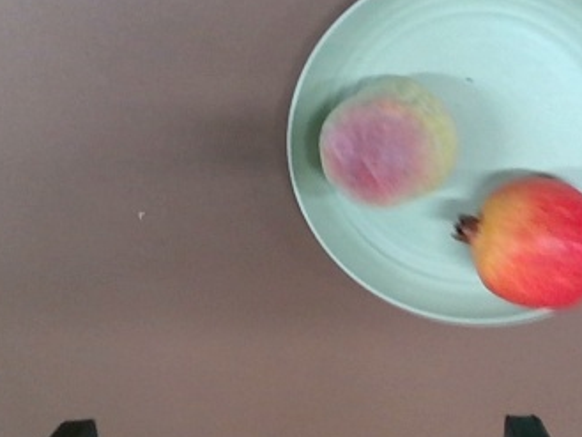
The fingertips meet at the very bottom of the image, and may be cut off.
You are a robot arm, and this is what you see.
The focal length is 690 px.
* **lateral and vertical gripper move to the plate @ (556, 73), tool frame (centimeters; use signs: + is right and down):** 13, -9
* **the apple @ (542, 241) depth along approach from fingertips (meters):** 0.20
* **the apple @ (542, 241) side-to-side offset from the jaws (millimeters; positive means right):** 117
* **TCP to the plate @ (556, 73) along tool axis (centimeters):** 24
